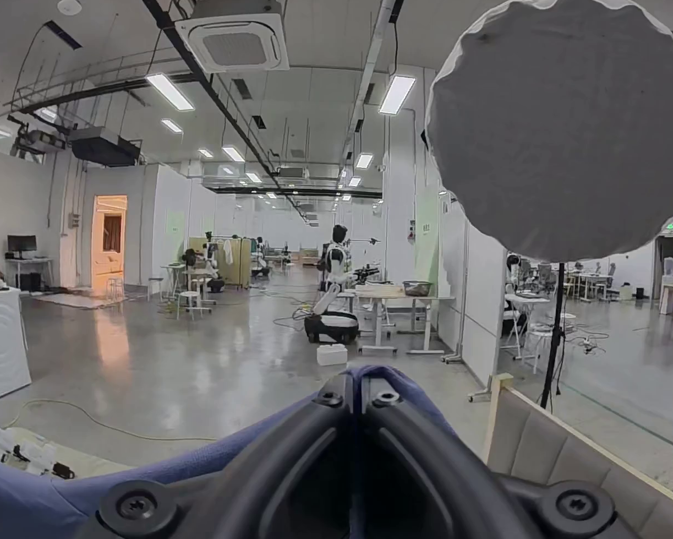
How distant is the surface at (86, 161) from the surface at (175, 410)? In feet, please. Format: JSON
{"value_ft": 23.8}
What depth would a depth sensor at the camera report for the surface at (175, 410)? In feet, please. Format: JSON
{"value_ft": 7.0}
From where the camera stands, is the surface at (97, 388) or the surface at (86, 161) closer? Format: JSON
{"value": "surface at (97, 388)"}
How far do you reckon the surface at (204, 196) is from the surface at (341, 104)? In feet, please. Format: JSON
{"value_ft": 13.4}
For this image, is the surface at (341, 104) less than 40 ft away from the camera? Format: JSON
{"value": true}
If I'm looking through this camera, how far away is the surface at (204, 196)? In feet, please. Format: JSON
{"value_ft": 23.6}
